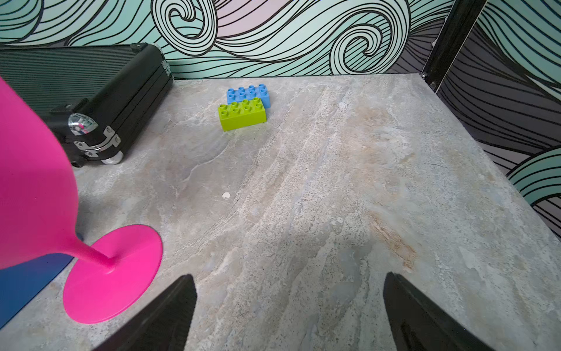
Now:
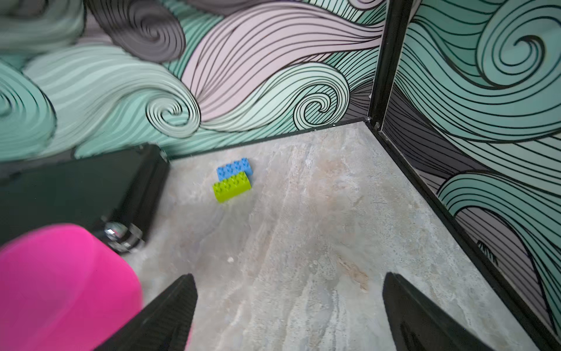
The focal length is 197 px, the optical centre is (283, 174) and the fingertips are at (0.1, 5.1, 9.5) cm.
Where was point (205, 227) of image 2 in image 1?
[201, 154]
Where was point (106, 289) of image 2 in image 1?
out of view
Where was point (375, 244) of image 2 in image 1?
[428, 214]
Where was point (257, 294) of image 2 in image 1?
[255, 243]
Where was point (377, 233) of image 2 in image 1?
[432, 200]
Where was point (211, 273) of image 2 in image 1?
[198, 205]
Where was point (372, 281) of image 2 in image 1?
[421, 260]
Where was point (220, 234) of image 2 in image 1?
[218, 164]
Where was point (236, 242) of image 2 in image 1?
[237, 177]
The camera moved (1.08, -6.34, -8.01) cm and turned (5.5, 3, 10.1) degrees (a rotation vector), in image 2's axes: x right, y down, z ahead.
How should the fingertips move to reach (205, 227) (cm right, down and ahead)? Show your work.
In image 1: (201, 154)
Lens distortion: small, but non-square pixels can throw off triangulation
Estimated depth ≈ 32.4 cm
Right of the camera ≈ -12.9 cm
Down from the camera ≈ 8.2 cm
From the fingertips = (right, down, depth) − fingertips = (-12.9, 8.2, 32.4) − (0.1, 5.1, 9.5) = (-13.0, 3.1, 22.9) cm
If I closed now, would that point be between the fingertips? no
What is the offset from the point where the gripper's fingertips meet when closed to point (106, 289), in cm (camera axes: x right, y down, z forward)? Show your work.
In image 1: out of view, so can't triangulate
Estimated depth ≈ 14.4 cm
Right of the camera ≈ -13.0 cm
Down from the camera ≈ 7.8 cm
From the fingertips = (right, down, depth) − fingertips = (-13.0, 7.8, 14.4) − (0.1, 5.1, 9.5) = (-13.1, 2.7, 4.9) cm
If I closed now, would that point be between the fingertips? no
